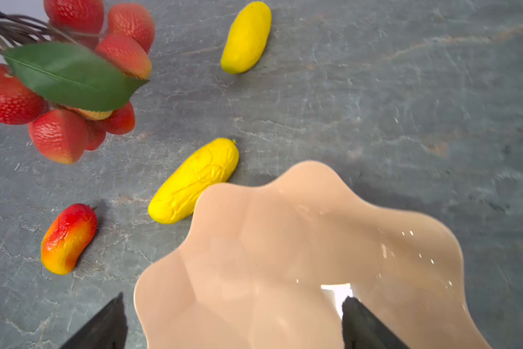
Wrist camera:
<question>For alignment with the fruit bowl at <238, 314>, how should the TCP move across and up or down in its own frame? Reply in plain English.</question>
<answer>The in-plane displacement from the gripper axis to the fruit bowl at <238, 314> amounts to 0.7 cm to the right and 13.2 cm down.</answer>
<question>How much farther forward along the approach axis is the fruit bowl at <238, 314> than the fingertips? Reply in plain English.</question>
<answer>Projected onto the approach axis, the distance from the fingertips to the fruit bowl at <238, 314> comes to 9.1 cm.</answer>
